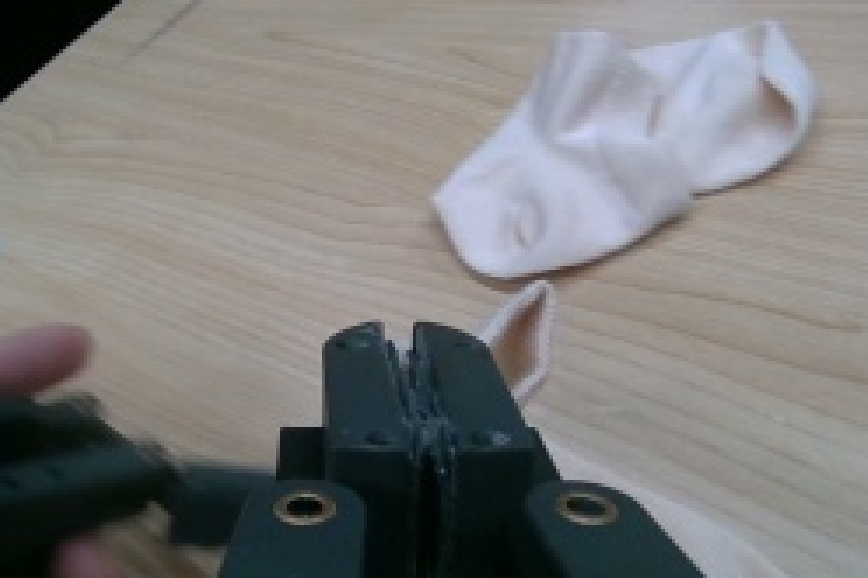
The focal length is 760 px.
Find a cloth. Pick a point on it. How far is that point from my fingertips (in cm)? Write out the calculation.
Where the fingertips would meet: pixel (398, 390), depth ≈ 11.2 cm
Cloth: pixel (642, 127), depth ≈ 26.0 cm
Ahead = object depth - fingertip depth = 26.0 - 11.2 = 14.8 cm
Right of the fingertips ≈ 9.6 cm
Down from the fingertips ≈ -8.1 cm
Distance = √(ahead² + right² + down²) = √(14.8² + 9.6² + (-8.1)²) = 19.4 cm
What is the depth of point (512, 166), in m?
0.26
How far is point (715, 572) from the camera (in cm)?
16.9
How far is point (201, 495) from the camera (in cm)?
18.5
